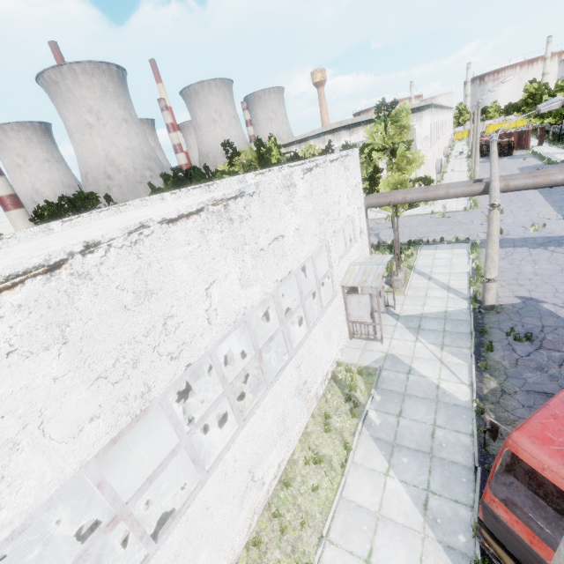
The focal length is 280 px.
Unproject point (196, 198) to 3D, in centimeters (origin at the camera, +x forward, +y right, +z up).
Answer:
(1739, -524, 514)

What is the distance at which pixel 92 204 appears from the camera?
25594 millimetres

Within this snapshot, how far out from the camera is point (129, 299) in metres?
4.44

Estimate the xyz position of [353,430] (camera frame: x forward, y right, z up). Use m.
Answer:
(9.14, 2.33, -4.81)

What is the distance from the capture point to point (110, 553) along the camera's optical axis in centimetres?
745

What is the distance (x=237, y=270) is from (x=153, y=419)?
7.57m

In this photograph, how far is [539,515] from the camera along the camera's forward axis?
14.1ft

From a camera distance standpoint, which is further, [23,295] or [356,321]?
[356,321]

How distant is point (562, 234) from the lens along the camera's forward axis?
707 inches

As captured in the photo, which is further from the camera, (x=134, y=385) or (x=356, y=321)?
(x=356, y=321)

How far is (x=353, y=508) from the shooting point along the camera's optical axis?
23.7ft

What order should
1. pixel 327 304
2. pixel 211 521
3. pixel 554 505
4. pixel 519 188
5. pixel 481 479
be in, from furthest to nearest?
pixel 519 188
pixel 327 304
pixel 481 479
pixel 211 521
pixel 554 505

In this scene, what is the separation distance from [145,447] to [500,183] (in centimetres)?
1785

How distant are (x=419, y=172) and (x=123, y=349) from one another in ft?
118

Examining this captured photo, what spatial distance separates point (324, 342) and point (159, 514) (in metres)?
7.27

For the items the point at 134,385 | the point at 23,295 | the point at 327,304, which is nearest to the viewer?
the point at 23,295

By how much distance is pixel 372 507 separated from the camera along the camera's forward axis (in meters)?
7.13

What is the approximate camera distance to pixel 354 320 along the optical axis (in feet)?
43.0

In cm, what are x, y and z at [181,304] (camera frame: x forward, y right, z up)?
(525, -188, -42)

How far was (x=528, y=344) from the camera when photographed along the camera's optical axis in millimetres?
10688

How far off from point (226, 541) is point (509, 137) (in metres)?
63.7

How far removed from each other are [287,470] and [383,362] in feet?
18.2

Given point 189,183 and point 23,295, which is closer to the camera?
point 23,295
